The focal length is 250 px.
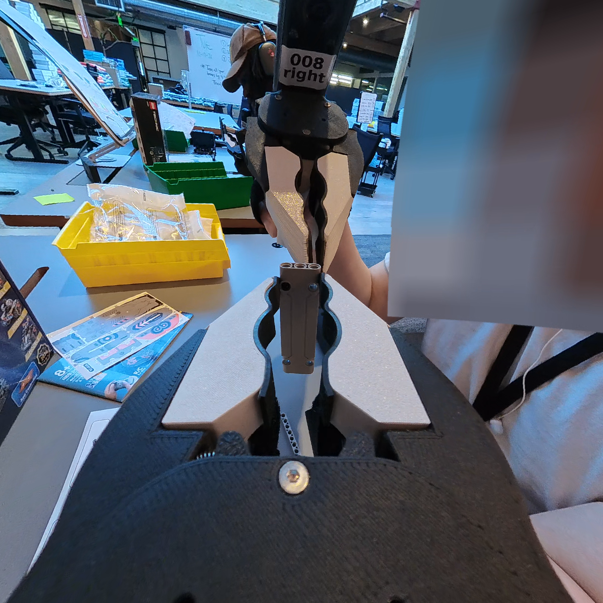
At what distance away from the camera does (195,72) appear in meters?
2.85

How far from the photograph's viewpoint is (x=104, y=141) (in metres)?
3.60

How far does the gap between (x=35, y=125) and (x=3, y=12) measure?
4.12m

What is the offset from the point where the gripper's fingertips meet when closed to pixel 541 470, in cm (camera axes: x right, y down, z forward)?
(24.0, 18.3, 9.9)

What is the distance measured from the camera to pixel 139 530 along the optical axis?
43 mm

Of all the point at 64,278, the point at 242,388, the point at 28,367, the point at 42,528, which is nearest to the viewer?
the point at 242,388

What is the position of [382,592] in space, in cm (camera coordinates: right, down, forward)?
(1.2, 4.3, 3.8)

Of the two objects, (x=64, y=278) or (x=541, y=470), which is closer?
(x=541, y=470)

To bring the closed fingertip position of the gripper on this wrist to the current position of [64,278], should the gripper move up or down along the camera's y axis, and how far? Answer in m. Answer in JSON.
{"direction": "up", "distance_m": 0.032}

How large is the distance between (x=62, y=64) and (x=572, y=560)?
5.324ft

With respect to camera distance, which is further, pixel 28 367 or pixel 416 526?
pixel 28 367

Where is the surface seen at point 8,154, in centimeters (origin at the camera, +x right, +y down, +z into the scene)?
(-362.9, -181.8, 313.2)

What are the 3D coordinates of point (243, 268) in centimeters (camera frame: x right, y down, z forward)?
(-14.5, -8.3, 63.5)

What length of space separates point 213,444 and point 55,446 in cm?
36.9

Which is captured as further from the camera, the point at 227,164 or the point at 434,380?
the point at 227,164

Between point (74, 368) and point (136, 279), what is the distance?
217 mm

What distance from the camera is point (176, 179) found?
889 mm

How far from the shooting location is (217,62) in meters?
2.84

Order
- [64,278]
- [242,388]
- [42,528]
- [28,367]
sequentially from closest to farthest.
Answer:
[242,388] → [42,528] → [28,367] → [64,278]

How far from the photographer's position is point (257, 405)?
71mm

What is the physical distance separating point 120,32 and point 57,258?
7.39 metres

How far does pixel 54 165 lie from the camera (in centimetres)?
320.0

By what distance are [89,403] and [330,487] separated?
0.41 m

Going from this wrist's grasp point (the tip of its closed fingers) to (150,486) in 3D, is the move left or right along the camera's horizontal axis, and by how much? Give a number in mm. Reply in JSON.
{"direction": "left", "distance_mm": 29}

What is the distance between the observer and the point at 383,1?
485.1 cm

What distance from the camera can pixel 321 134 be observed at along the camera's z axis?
19.4 cm

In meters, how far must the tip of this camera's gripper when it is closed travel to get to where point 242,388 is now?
0.09
